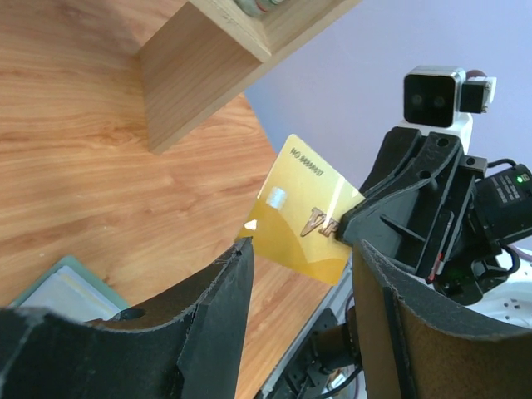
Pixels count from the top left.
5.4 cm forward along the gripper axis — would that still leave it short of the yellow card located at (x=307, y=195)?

No.

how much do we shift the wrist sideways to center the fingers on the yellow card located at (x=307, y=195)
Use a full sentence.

I need to move sideways to line up with the yellow card located at (x=307, y=195), and the move is 0.2 cm to the right.

